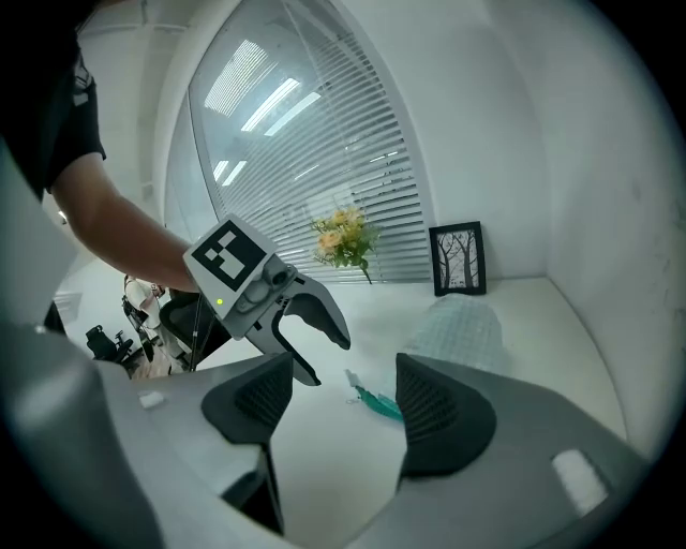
The camera's distance to point <349, 223> comes out to 39.2 centimetres.
From the lens, point <466, 162> is about 25.8 centimetres away.
Point <241, 138> sits 51.0 centimetres from the camera.
